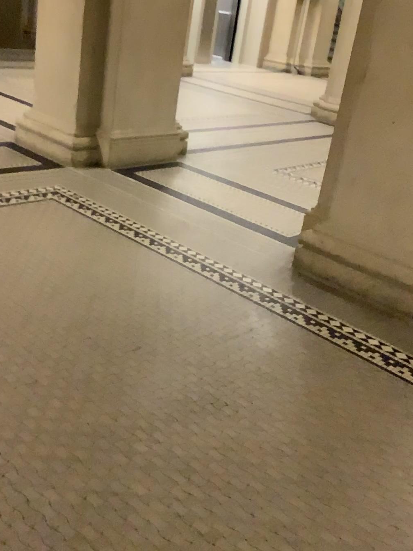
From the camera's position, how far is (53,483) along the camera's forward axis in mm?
1754

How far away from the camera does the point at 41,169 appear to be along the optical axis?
4.35 metres

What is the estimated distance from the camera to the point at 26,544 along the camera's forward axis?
1566 mm

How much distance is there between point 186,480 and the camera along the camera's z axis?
1850mm

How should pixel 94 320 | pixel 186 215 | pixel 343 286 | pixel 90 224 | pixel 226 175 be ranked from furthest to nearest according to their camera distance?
pixel 226 175 > pixel 186 215 > pixel 90 224 > pixel 343 286 > pixel 94 320

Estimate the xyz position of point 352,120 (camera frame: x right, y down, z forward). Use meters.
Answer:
(0.71, -0.76, 3.18)

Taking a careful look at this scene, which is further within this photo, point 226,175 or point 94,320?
point 226,175

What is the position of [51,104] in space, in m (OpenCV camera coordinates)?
(-1.15, -1.26, 4.73)

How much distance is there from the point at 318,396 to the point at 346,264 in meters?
1.07

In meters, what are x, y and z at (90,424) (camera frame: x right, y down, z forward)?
(-0.35, 0.45, 2.00)

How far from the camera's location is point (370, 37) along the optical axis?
299cm

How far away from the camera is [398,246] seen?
3102 mm

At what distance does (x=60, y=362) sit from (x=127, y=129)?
109 inches

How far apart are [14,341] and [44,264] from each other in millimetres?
683

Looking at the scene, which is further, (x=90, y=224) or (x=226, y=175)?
(x=226, y=175)

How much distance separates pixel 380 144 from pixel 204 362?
55.1 inches

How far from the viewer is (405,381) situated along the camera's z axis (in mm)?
2526

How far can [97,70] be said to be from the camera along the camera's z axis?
14.7 feet

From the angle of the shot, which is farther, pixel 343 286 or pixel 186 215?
pixel 186 215

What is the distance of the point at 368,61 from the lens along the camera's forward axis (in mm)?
3015

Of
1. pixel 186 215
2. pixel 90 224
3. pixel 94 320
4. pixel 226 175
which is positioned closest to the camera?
pixel 94 320

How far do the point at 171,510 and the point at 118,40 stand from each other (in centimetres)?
354

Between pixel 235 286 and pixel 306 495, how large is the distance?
1328mm
